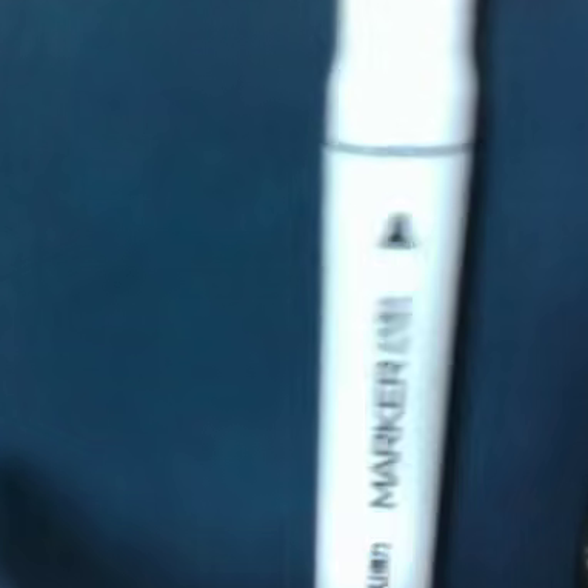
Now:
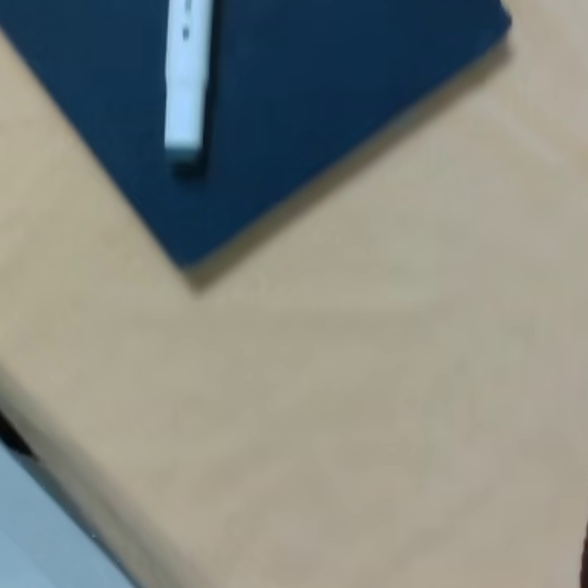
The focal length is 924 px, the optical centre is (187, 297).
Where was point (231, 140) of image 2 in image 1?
out of view
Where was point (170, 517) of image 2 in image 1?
out of view
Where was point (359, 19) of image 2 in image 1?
out of view
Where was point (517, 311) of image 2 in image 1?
out of view
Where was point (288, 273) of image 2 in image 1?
out of view
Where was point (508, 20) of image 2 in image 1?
out of view
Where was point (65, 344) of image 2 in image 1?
out of view
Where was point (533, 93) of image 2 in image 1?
out of view
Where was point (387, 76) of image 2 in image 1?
out of view
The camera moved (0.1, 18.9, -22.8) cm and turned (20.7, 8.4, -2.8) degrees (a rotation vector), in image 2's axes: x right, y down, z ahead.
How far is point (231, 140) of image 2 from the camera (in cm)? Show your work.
Match in image 1: out of view, so can't triangulate
Estimated depth ≈ 35.0 cm
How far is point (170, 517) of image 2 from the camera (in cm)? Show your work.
Match in image 1: out of view, so can't triangulate
Estimated depth ≈ 37.0 cm
